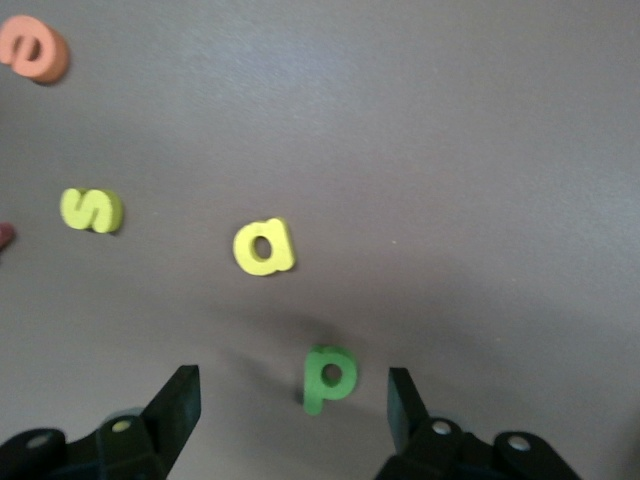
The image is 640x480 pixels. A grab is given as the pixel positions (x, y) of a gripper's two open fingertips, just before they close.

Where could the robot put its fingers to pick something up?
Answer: [[91, 251], [98, 166]]

